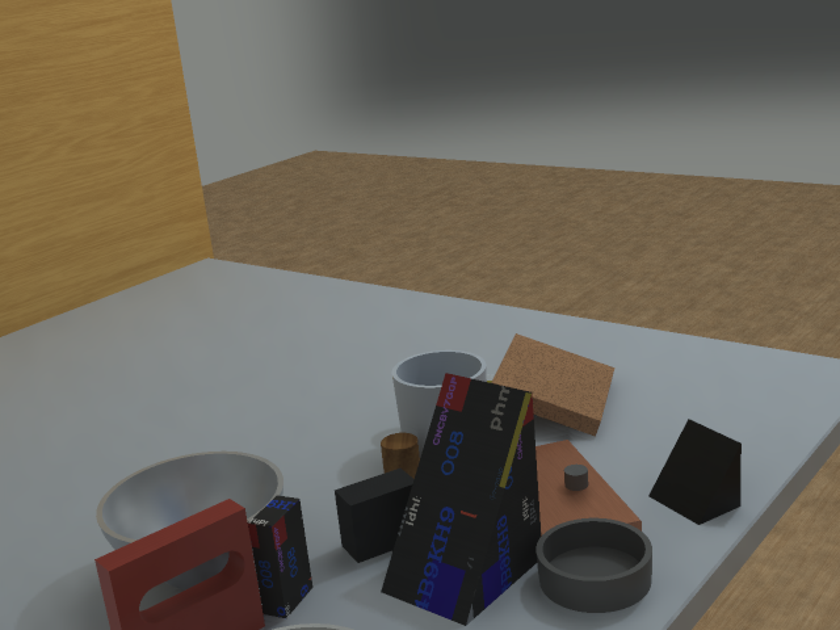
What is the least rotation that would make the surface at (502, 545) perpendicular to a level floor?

0°

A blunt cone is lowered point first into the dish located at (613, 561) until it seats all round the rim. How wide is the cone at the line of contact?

3.0 inches

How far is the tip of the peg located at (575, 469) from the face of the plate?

0.6 inches

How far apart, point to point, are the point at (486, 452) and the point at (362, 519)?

4.8 inches

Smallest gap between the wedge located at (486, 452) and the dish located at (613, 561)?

0.3 inches

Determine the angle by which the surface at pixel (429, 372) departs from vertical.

2°

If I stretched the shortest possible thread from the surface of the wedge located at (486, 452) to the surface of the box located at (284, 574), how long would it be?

2.1 inches

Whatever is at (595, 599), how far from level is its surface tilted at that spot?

87°

